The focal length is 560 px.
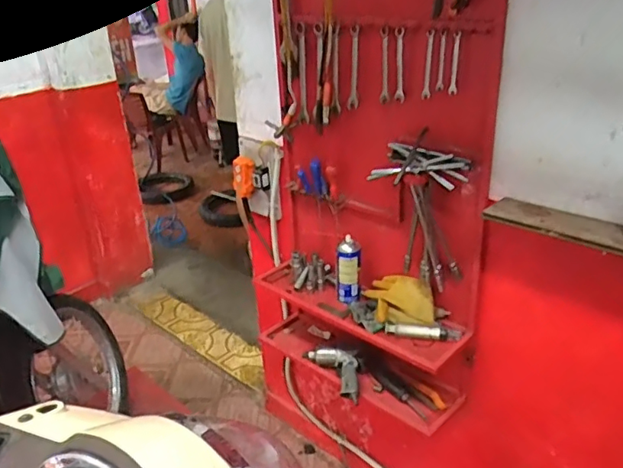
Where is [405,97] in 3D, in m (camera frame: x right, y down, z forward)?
(0.199, -0.288, 1.190)

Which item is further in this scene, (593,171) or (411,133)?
(411,133)

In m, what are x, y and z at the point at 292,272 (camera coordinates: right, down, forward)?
(-0.055, 0.109, 1.597)

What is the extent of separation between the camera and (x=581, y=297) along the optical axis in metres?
1.088

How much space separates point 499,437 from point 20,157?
6.980ft

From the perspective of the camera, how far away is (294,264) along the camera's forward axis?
1583 millimetres

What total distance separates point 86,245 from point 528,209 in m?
2.145

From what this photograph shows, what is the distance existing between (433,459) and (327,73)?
1055 mm

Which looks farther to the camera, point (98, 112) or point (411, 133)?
point (98, 112)

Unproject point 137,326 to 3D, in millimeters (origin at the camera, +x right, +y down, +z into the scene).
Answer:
(-801, 424, 2596)

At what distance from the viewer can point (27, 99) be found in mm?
2309

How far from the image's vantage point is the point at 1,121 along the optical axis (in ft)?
7.479

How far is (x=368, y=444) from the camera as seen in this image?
5.705 feet

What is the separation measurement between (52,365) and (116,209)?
105.9 centimetres

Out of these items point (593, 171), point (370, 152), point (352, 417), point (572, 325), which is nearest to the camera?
point (593, 171)

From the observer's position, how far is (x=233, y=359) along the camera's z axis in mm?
2347

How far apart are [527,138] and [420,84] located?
242mm

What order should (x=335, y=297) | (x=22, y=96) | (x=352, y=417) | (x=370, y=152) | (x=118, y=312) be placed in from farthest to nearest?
1. (x=118, y=312)
2. (x=22, y=96)
3. (x=352, y=417)
4. (x=335, y=297)
5. (x=370, y=152)

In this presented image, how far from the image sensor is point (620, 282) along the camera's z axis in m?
0.997

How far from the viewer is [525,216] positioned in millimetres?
1043

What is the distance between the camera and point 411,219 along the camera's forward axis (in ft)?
4.225

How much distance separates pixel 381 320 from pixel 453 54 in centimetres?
61.8

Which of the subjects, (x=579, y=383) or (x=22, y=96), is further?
(x=22, y=96)
